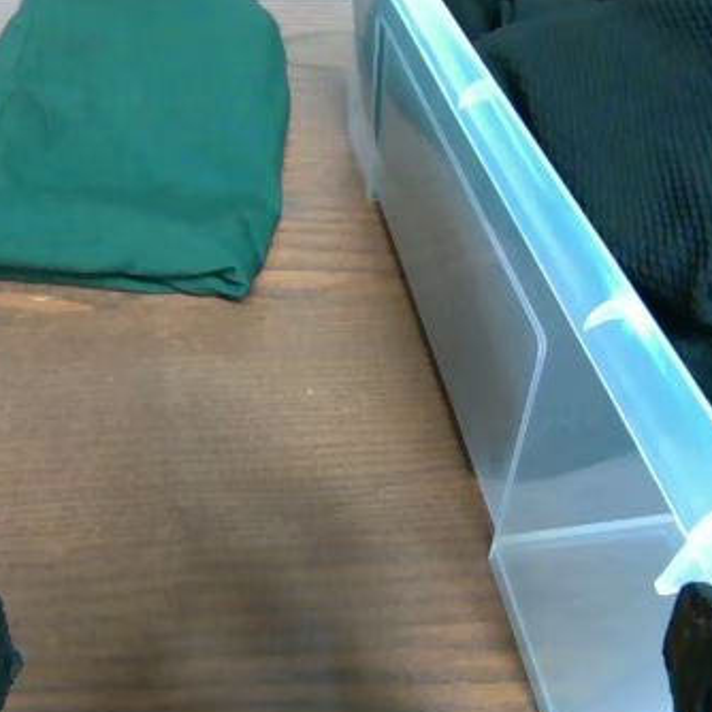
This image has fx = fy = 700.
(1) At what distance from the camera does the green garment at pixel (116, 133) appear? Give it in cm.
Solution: 33.7 centimetres.
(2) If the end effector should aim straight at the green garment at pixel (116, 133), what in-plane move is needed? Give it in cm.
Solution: Left 10.1 centimetres and up 3.2 centimetres.
